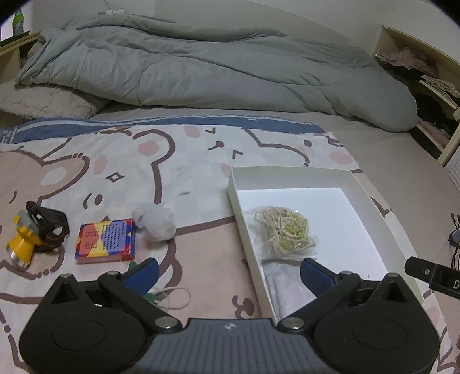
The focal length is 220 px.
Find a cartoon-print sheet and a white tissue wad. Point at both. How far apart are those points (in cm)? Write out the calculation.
Cartoon-print sheet: at (172, 160), depth ≈ 39.4 cm
White tissue wad: at (155, 220), depth ≈ 26.3 cm
Offset across the image ≈ 10.9 cm
Depth offset = 39.4 − 26.3 = 13.1 cm
Straight-line distance = √(offset across the image² + depth offset²) = √(10.9² + 13.1²) = 17.0 cm
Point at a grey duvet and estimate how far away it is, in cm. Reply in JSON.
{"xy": [201, 66], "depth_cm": 55.5}
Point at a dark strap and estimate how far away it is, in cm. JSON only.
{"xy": [47, 245], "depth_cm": 23.3}
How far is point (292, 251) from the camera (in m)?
0.289
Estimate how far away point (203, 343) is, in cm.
5.3
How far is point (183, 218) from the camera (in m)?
0.326
